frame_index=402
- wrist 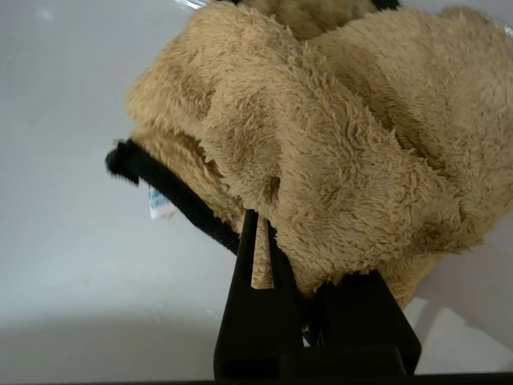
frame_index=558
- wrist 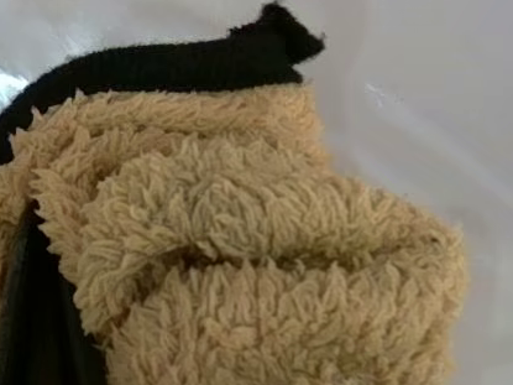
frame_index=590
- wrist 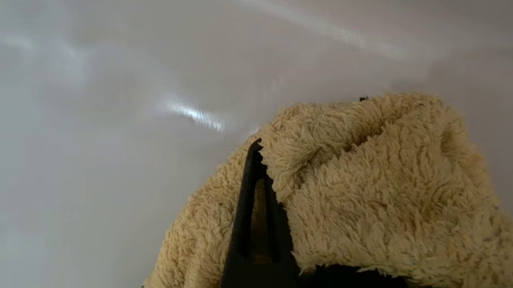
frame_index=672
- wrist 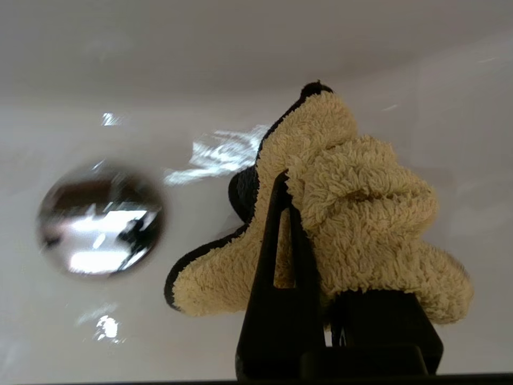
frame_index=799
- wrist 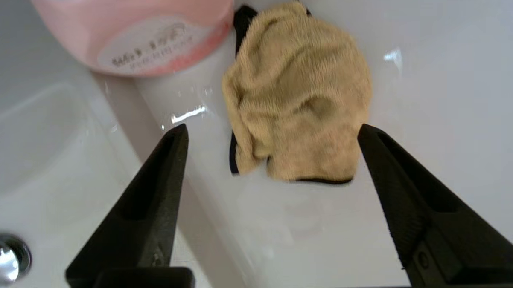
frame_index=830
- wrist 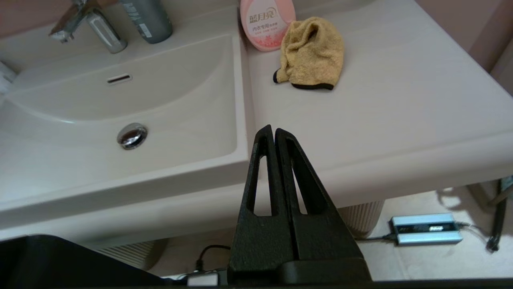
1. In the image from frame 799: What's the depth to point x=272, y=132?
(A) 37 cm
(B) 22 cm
(B)
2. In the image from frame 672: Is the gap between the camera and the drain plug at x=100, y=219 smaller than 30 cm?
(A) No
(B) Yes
(B)
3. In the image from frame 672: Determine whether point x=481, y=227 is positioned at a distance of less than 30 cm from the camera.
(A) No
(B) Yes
(B)
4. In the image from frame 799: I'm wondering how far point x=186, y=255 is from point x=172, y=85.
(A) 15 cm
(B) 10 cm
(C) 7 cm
(A)
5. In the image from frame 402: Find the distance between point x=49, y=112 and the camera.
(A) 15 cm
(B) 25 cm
(A)
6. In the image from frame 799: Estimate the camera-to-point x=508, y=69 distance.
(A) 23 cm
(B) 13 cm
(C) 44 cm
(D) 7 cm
(A)
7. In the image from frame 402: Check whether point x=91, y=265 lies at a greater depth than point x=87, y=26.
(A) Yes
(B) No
(A)
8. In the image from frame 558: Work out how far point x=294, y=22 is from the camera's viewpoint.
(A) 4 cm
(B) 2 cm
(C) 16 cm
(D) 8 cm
(C)
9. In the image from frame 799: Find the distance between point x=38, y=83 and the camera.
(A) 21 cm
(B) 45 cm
(A)
